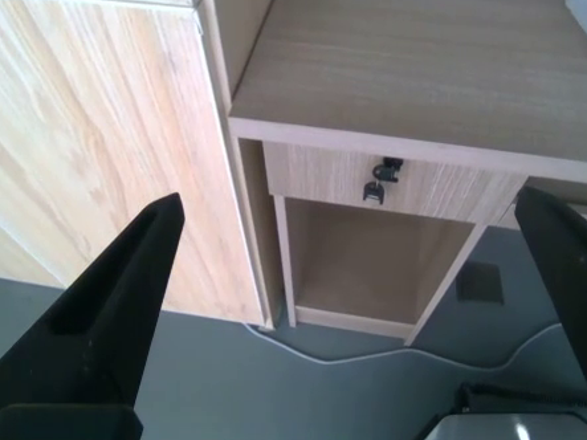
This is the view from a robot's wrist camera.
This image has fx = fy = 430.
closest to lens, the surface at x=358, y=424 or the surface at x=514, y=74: the surface at x=514, y=74
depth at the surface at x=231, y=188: 22.1in
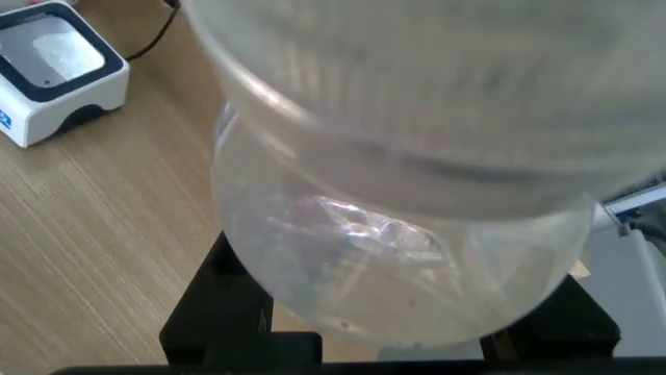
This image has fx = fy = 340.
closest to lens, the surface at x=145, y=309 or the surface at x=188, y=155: the surface at x=145, y=309
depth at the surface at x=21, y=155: 12.3in
